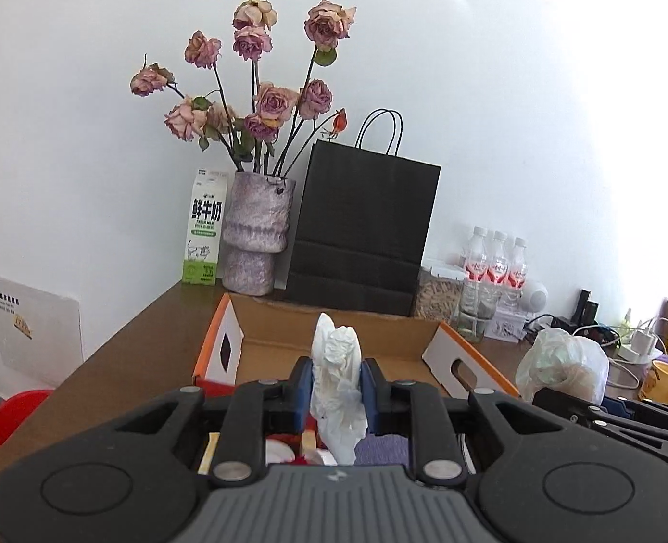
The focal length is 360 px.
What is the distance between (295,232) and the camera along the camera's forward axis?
748 mm

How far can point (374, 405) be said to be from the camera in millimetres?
99

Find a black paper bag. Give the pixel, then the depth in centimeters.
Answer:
[366,225], 69.4 centimeters

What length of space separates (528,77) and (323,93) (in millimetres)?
579

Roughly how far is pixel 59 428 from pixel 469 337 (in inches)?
27.66

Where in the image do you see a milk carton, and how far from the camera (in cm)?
(205, 235), 69.4 cm

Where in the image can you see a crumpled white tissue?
(334, 341)

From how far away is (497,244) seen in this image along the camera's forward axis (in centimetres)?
79.7

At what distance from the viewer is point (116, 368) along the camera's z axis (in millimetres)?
360

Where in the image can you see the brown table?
(140, 341)

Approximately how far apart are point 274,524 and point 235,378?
37.7 centimetres

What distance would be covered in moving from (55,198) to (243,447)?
40.20 inches

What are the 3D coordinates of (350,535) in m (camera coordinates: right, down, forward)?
(0.002, 0.039, 0.043)

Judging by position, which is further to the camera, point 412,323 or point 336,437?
point 412,323

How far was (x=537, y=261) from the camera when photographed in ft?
2.76

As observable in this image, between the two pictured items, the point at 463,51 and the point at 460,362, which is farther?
the point at 463,51

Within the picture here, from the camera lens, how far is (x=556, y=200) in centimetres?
80.9

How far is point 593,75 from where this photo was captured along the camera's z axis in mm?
732

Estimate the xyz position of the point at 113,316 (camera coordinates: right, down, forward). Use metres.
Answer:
(-0.585, 0.116, 0.821)

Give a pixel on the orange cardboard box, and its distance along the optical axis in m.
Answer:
[462,360], 0.459 m

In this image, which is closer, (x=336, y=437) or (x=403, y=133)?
(x=336, y=437)

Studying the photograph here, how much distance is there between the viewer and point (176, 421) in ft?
0.25
